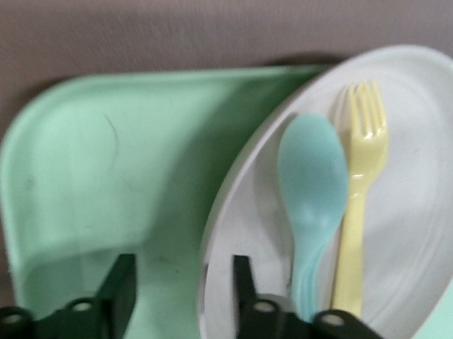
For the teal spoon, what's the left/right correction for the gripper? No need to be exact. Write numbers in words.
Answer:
Right: six centimetres
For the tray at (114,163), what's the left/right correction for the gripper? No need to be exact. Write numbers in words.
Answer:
Left: three centimetres
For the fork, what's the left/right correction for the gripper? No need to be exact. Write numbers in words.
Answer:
Right: nine centimetres
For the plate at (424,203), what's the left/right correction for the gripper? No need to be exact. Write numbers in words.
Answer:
Right: fifteen centimetres
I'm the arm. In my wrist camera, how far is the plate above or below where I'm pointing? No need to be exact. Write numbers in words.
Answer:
Up: two centimetres
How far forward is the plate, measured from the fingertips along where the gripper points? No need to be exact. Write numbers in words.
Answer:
Eight centimetres
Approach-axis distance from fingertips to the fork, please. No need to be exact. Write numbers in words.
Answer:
Four centimetres
